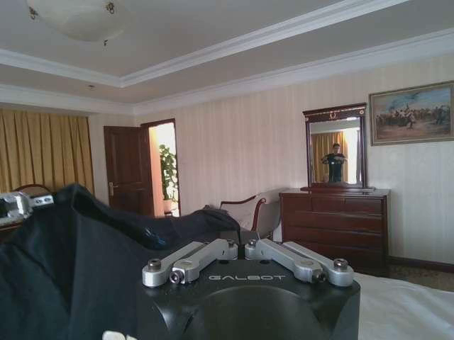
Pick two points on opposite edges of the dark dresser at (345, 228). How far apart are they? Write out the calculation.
Real size ≈ 110.4 cm
Opposite edges: (281, 221), (387, 233)
Size in pixels = √((387 − 281)² + (233 − 221)²) = 107 px
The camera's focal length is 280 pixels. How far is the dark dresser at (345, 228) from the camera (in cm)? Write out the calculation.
Distance = focal length × real size / size in pixels = 280 × 110.4 / 107 = 288.9 cm
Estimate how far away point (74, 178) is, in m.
5.05
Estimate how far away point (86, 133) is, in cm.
523.3
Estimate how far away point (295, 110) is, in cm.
363.1
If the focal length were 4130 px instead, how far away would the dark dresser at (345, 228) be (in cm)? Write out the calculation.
Distance = focal length × real size / size in pixels = 4130 × 110.4 / 107 = 4261.2 cm
